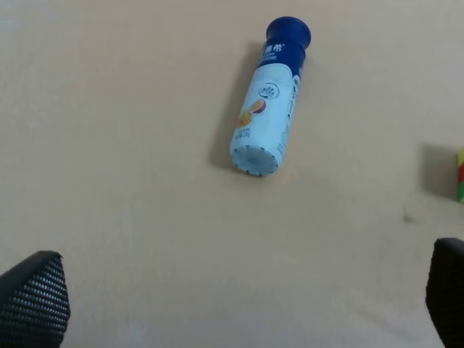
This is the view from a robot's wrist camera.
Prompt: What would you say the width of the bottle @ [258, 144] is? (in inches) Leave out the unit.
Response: 1.9

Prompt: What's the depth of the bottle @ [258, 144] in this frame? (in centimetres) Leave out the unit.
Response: 38.0

